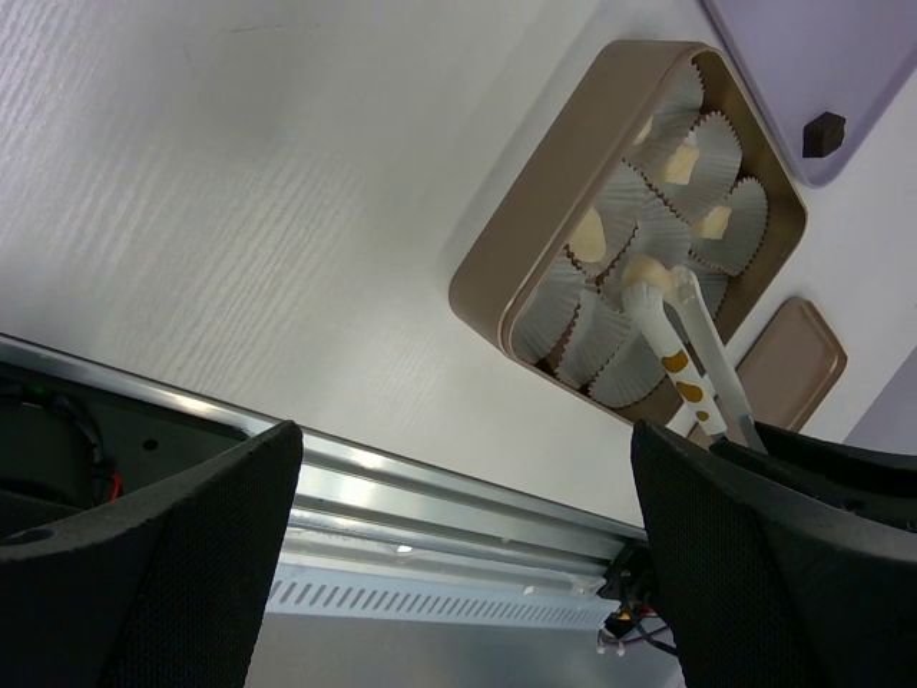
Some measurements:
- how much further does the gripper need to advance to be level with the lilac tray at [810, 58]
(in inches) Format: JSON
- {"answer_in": 12.7}
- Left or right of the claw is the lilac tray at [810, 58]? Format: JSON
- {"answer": "right"}
